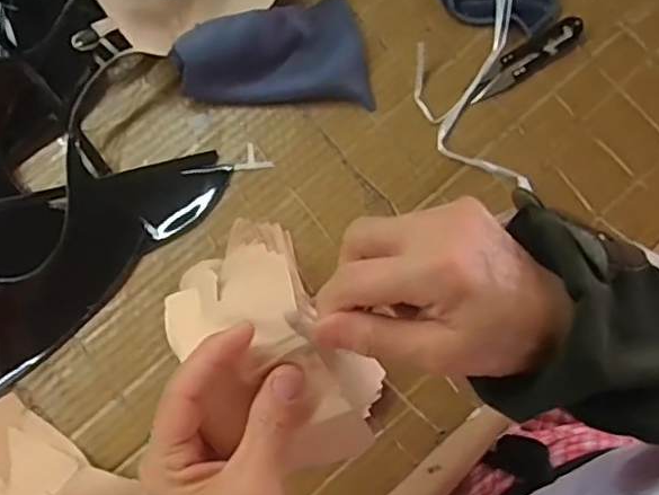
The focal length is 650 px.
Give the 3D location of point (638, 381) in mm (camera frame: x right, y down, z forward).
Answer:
(138, 60, 289)

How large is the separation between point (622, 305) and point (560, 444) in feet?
0.670

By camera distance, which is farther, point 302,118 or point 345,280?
point 302,118

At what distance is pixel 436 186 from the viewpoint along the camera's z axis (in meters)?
0.497

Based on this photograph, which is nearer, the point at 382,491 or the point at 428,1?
the point at 382,491

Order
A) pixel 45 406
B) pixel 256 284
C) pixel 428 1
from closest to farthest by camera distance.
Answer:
pixel 256 284
pixel 45 406
pixel 428 1

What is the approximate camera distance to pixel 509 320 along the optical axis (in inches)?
11.35

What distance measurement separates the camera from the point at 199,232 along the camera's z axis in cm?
48.7

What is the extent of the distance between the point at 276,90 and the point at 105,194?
5.85 inches

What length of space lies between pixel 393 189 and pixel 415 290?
22.0 centimetres

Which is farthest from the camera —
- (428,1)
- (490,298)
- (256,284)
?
(428,1)

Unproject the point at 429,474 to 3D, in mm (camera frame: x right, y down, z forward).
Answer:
(69, 157, 448)

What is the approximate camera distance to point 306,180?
492 mm

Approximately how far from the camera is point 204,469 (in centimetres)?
29.1

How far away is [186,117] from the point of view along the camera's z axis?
19.86 inches

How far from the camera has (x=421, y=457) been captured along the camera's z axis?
0.446m

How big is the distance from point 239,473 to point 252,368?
4.7cm

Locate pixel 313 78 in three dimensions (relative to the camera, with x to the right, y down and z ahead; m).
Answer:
(-0.012, -0.129, 0.501)

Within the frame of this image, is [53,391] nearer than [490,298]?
No

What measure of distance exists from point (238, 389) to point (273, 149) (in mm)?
239

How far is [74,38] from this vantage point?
1.565ft

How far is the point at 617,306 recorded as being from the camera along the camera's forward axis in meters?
0.303

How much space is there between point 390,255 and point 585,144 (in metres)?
0.276
